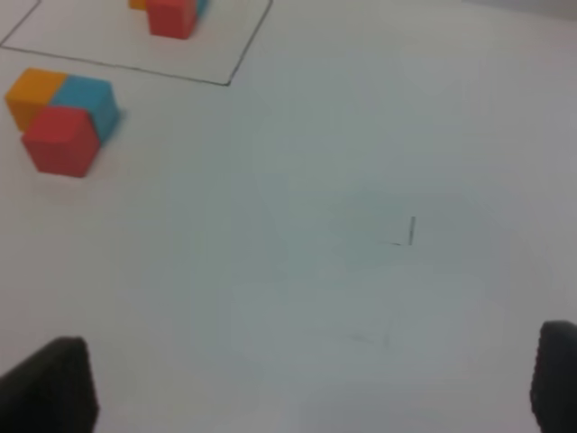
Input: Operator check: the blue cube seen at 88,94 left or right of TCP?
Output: left
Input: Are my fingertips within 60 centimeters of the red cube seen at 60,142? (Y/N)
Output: Y
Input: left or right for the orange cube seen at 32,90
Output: left
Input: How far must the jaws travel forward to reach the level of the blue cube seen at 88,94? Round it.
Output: around 39 centimeters
